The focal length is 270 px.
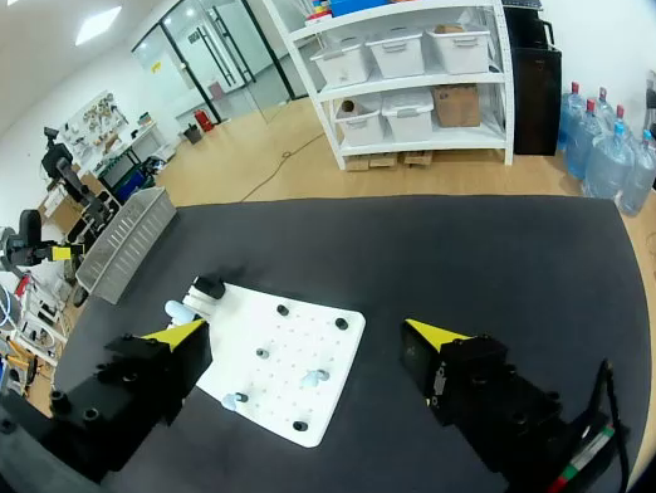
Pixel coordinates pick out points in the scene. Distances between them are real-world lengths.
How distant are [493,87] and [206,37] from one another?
11.914ft

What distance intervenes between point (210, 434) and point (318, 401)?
15.3 centimetres

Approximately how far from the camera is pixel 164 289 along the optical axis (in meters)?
0.448

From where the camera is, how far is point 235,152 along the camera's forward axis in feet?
8.895

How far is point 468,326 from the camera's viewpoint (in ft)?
0.782

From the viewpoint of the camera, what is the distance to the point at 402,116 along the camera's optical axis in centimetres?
133.9

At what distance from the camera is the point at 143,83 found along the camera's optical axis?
302.9 cm

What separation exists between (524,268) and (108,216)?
2601 millimetres

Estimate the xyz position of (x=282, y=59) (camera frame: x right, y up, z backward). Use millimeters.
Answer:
(-579, 2441, -2825)

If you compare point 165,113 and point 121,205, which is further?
point 165,113

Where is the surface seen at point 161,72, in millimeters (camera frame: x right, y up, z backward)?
(-2716, 2836, -3021)

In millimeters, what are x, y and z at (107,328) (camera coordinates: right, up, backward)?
(-503, -201, -435)

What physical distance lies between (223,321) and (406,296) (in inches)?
9.77

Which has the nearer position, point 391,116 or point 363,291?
point 363,291

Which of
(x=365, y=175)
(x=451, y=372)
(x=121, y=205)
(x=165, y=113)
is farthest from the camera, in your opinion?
(x=165, y=113)

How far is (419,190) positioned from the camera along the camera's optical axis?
143.7 cm

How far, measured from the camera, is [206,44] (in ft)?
8.810

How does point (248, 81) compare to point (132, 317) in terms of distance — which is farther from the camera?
point (248, 81)

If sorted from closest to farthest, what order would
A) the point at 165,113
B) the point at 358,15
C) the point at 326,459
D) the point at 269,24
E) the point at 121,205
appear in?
the point at 326,459, the point at 358,15, the point at 269,24, the point at 121,205, the point at 165,113

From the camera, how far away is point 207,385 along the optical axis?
286 mm

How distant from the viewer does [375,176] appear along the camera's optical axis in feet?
5.406

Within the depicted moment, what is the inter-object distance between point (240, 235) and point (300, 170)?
163.2 cm

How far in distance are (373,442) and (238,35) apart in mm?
3862
